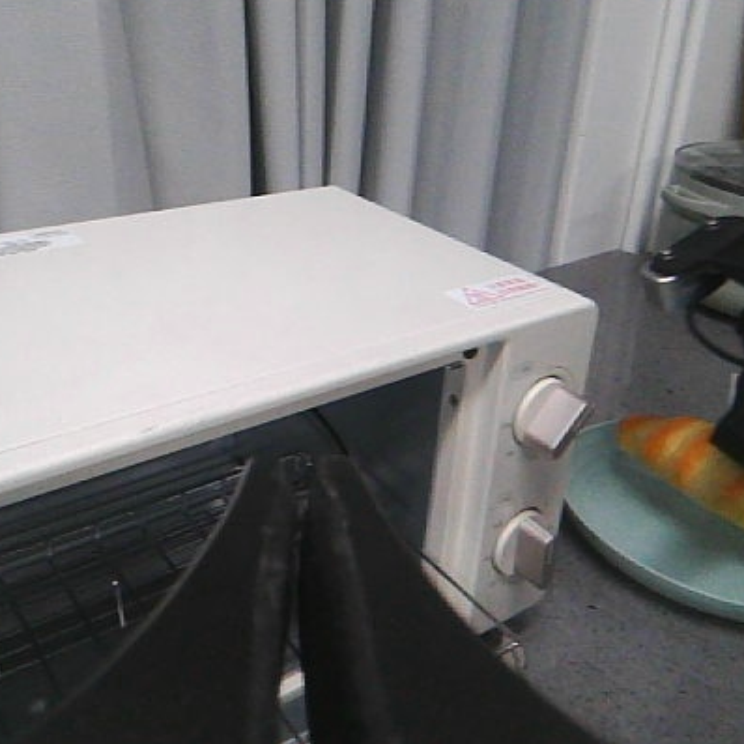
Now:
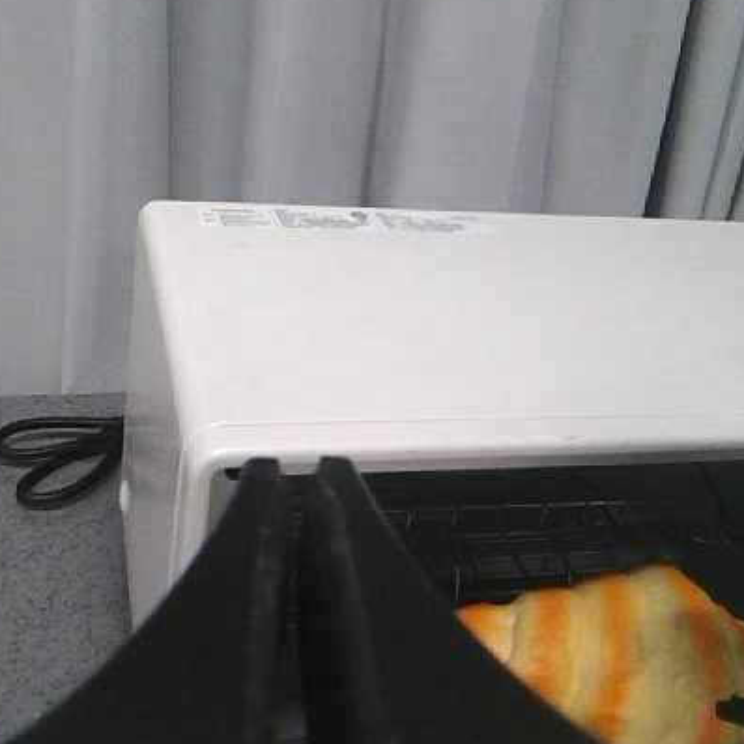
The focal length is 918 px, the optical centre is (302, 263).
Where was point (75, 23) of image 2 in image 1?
out of view
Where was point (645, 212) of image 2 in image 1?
[251, 190]
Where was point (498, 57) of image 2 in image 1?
[69, 64]
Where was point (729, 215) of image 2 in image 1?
[324, 180]
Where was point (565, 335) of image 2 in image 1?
[148, 330]
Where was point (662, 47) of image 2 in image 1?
[228, 36]
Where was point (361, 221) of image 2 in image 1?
out of view
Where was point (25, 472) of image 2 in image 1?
out of view
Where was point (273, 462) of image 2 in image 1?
on the gripper
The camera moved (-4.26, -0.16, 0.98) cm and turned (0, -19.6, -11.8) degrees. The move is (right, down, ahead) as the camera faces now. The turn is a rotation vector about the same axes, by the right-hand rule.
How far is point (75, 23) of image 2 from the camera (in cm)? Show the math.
Same point in image 1: out of view, so can't triangulate
Depth by eye ≈ 54.0 cm
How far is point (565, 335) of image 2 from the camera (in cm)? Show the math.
Same point in image 1: (148, 330)
Lens distortion: small
Without the rotation = (148, 330) rotated by (0, 19.6, 11.8) degrees = (452, 330)
Disparity in x = 452 − 565 = -113 px
Pixels from centre = 452 − 302 = 150 px
Depth = (focal length × move right − pixels from centre × move ahead) / disparity = (918 × (-4.26) − 150 × 0.98) / (-113) = (-3910.68 − 147) / (-113) = -4057.68 / (-113) = 35.9 cm
